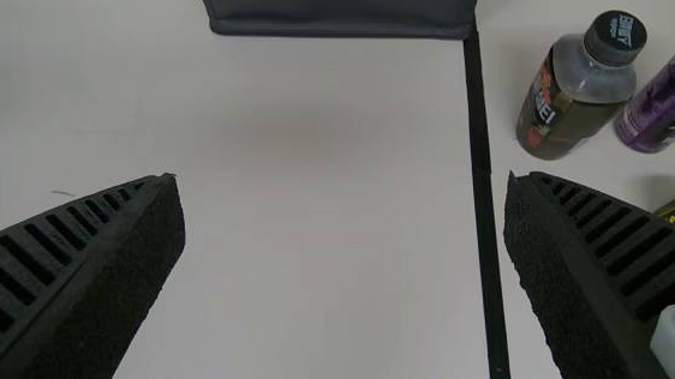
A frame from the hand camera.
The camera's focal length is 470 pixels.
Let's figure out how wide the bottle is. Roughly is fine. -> 76 mm.
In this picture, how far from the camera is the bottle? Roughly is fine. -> 370 mm.
